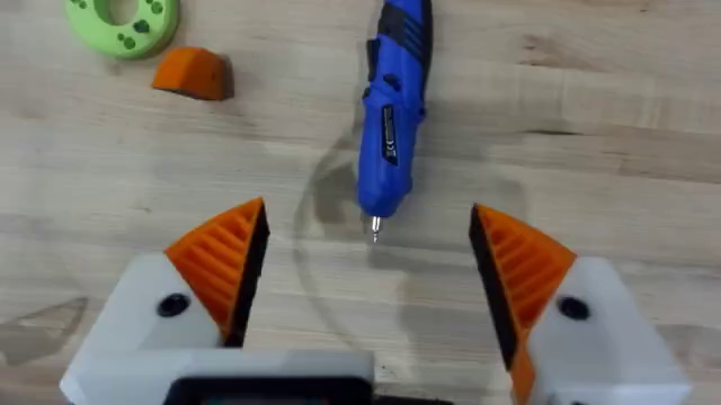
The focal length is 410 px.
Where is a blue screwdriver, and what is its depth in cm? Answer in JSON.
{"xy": [399, 50], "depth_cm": 33.5}
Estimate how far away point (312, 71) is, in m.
0.373
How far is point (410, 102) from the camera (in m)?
0.340
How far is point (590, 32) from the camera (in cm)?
36.9
